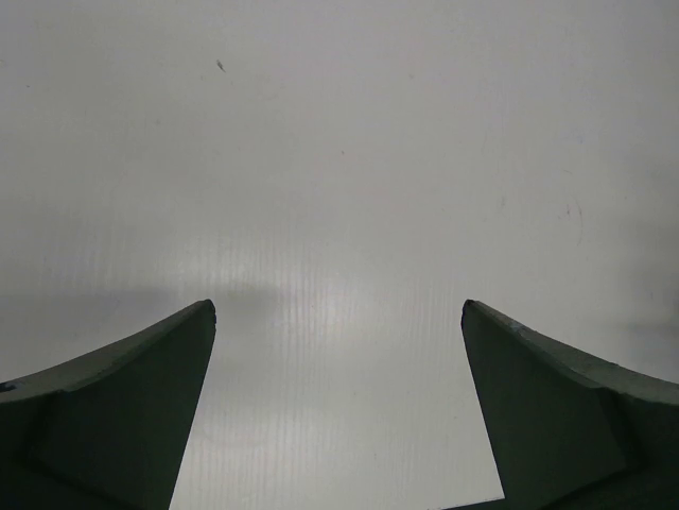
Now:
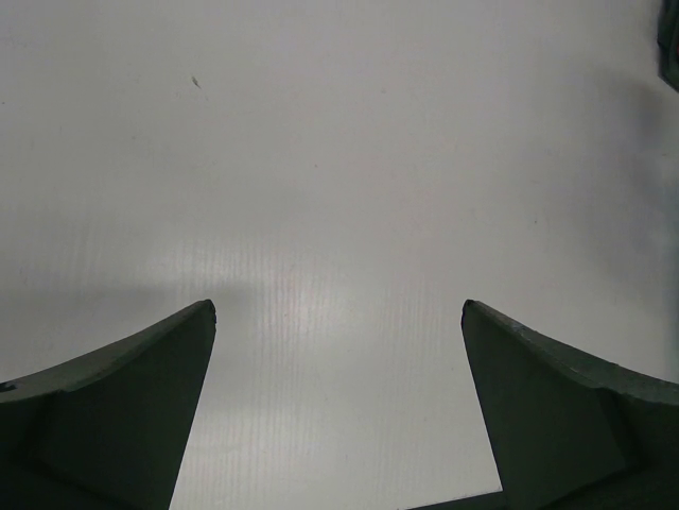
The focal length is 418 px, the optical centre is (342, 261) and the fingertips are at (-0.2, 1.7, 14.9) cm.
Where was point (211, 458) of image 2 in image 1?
[237, 453]
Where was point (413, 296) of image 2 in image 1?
[441, 291]
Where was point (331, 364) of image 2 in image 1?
[360, 358]
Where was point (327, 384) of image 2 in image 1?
[355, 378]
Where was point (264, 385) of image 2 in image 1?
[291, 378]
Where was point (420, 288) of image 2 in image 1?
[449, 282]
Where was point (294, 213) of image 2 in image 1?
[316, 206]
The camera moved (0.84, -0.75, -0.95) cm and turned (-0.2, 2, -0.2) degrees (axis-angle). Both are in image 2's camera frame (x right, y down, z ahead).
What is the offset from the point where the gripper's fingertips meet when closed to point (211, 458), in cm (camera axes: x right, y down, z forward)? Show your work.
Same point in image 1: (237, 453)
Lens distortion: small
With the camera's turn undone = (237, 453) rotated by (0.2, -2, 0.2) degrees = (221, 453)
Parallax in x = 221 - 211 = 10 px
Pixels from centre = 221 - 342 = -121 px
Depth = (focal length × move right - pixels from centre × move ahead) / parallax = (418 × 0.84 - (-121) × (-0.95)) / 10 = (351.12 - 114.95) / 10 = 236.17 / 10 = 23.6 cm
Right of the camera = (x - centre x) × depth / focal length = (211 - 342) × 23.6 / 418 = -7.4 cm
Down from the camera = (y - centre y) × depth / focal length = (458 - 261) × 23.6 / 418 = 11.1 cm
From the fingertips = (right, down, depth) - fingertips = (-7.4, 11.1, 23.6) - (-0.2, 1.7, 14.9) = (-7.2, 9.4, 8.7) cm
Would the fingertips close on that exact spot? no
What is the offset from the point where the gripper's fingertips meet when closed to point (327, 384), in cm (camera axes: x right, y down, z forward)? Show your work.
Same point in image 1: (355, 378)
Lens distortion: small
With the camera's turn undone = (355, 378) rotated by (0.2, -2, 0.2) degrees = (340, 376)
Parallax in x = 340 - 327 = 13 px
Pixels from centre = 340 - 342 = -2 px
Depth = (focal length × move right - pixels from centre × move ahead) / parallax = (418 × 0.84 - (-2) × (-0.95)) / 13 = (351.12 - 1.9) / 13 = 349.22 / 13 = 26.9 cm
Right of the camera = (x - centre x) × depth / focal length = (327 - 342) × 26.9 / 418 = -1.0 cm
Down from the camera = (y - centre y) × depth / focal length = (384 - 261) × 26.9 / 418 = 7.9 cm
From the fingertips = (right, down, depth) - fingertips = (-1.0, 7.9, 26.9) - (-0.2, 1.7, 14.9) = (-0.8, 6.2, 12.0) cm
Would the fingertips close on that exact spot? no
